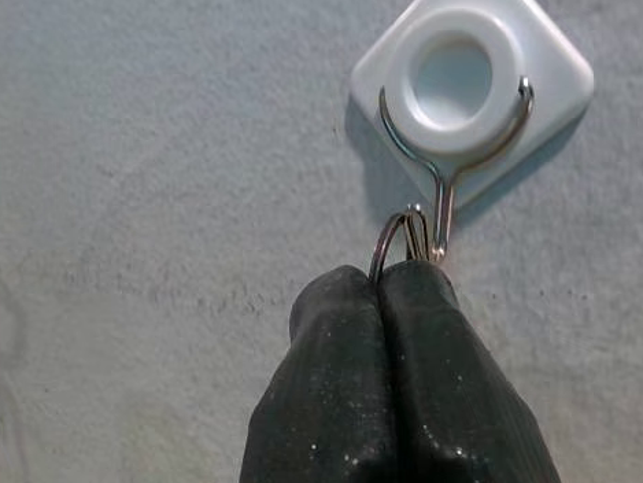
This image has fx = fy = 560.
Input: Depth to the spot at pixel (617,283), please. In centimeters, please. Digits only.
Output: 10.8
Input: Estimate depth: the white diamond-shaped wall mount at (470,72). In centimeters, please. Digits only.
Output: 11.6
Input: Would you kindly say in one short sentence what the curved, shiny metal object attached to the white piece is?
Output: It is a metal hook.
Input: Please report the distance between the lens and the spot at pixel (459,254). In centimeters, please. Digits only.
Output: 12.5
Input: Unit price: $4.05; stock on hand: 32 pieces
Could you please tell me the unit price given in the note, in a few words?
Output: $4.05 per unit
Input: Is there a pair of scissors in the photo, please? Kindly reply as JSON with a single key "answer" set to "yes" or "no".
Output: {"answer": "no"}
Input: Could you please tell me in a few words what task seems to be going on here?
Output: Handling metal rings at a hook
